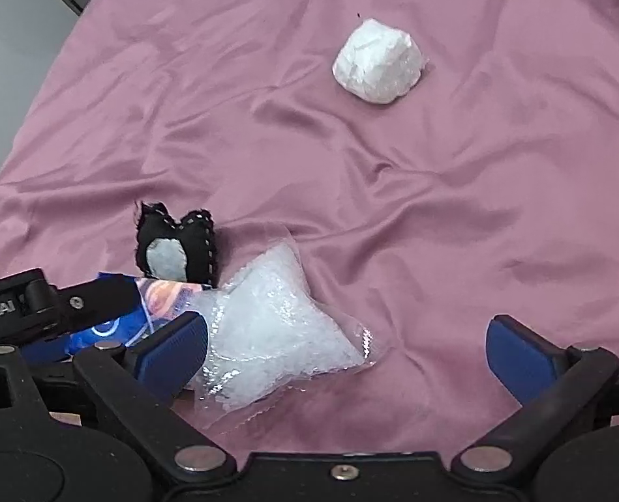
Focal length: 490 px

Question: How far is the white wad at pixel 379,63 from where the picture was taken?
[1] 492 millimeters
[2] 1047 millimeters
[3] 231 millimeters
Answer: [3]

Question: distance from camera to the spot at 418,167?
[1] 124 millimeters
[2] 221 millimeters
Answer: [2]

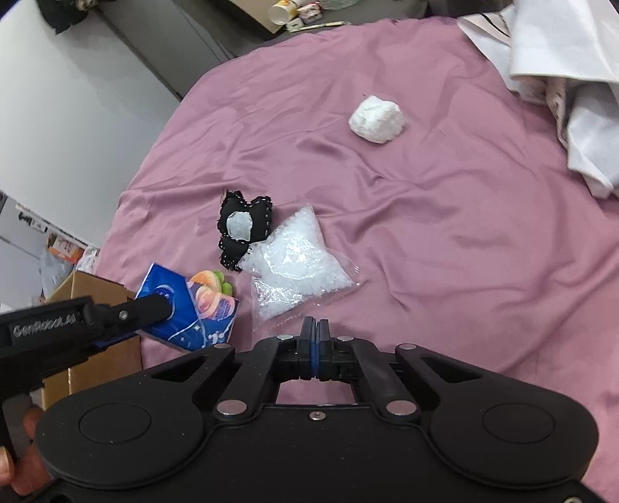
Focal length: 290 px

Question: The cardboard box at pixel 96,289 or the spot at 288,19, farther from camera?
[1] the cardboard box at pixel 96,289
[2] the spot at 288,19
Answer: [2]

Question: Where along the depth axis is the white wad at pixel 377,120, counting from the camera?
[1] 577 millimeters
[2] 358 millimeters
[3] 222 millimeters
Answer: [3]

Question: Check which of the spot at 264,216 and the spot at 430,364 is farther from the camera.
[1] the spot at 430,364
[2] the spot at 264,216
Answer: [2]

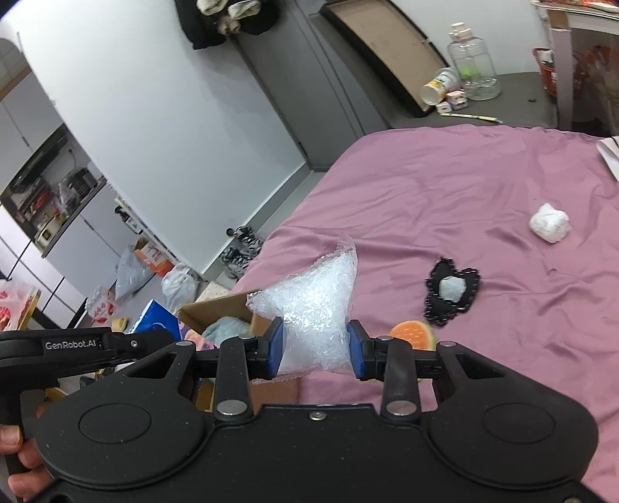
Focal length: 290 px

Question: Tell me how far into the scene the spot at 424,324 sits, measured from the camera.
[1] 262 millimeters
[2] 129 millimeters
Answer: [1]

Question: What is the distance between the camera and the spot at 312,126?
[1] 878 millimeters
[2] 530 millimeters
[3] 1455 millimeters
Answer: [3]

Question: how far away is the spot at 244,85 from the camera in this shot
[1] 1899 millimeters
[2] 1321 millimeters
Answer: [2]

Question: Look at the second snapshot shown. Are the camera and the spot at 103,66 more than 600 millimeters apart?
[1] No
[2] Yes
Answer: [2]

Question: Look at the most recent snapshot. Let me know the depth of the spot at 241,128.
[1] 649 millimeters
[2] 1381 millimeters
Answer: [2]

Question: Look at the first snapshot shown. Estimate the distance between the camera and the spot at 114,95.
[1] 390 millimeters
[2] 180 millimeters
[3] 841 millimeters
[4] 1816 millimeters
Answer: [1]

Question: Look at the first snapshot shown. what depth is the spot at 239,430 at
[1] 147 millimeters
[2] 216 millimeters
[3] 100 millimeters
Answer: [2]

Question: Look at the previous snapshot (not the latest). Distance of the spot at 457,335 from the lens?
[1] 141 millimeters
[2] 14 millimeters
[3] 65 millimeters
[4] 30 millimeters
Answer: [1]

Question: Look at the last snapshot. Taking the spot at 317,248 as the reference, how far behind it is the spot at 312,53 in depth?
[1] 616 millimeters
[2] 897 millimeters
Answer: [1]

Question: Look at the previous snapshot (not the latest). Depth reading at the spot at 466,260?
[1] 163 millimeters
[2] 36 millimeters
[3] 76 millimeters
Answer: [1]

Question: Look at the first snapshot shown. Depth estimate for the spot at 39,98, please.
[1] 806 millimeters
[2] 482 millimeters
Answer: [2]

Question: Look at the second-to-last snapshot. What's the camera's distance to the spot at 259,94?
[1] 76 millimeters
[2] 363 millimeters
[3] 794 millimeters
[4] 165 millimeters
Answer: [2]

